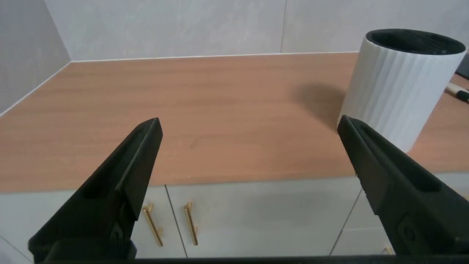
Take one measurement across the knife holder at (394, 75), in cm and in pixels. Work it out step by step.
True size ≈ 14.6 cm
Edges: (358, 55), (438, 100)
Size in pixels = √((438 - 358)² + (100 - 55)²) = 92 px
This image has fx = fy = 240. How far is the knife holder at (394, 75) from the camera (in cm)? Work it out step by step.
Depth = focal length × true size / size in pixels = 240 × 14.6 / 92 = 38.1 cm
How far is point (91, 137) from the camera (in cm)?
52.6
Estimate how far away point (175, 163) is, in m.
0.453
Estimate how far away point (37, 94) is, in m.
0.694
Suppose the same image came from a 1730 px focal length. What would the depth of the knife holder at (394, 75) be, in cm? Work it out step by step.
Depth = focal length × true size / size in pixels = 1730 × 14.6 / 92 = 274.5 cm
